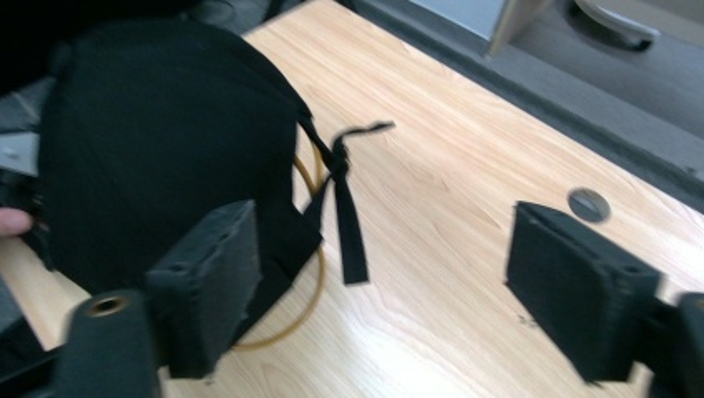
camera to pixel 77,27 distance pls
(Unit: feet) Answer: 4
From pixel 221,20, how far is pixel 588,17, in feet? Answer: 6
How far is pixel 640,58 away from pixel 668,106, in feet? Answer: 1
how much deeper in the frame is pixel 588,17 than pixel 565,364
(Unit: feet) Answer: 4
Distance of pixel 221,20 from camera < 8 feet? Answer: Yes
